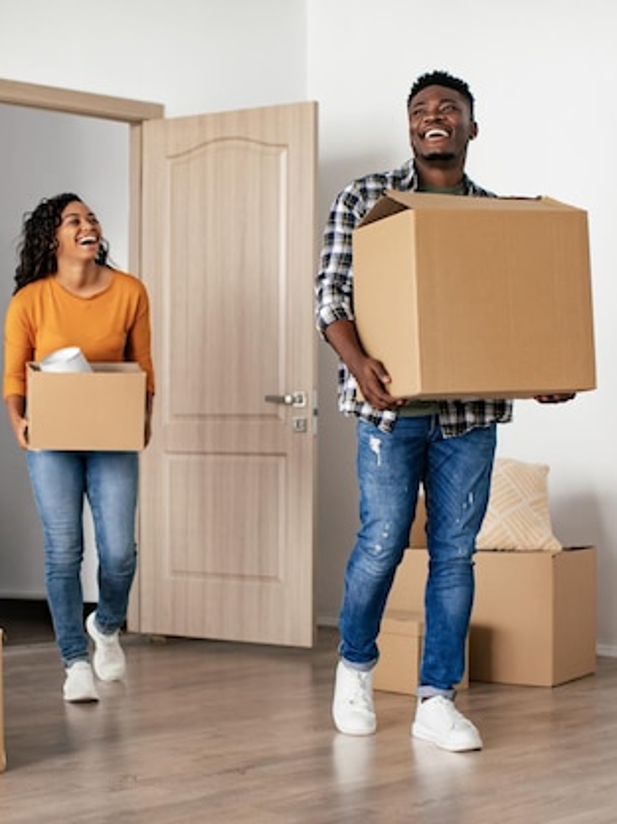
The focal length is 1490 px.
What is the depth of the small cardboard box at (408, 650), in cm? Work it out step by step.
Edge pixels: (373, 671), (469, 671)
Actual size ≈ 25.9 cm
Apparent size = 469 - 373 = 96 px
Depth = focal length · actual size / apparent size = 1490 · 25.9 / 96 = 402.0 cm
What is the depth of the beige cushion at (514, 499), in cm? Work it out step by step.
Edge pixels: (517, 460), (517, 552)
Actual size ≈ 26.9 cm
Apparent size = 552 - 460 = 92 px
Depth = focal length · actual size / apparent size = 1490 · 26.9 / 92 = 435.7 cm
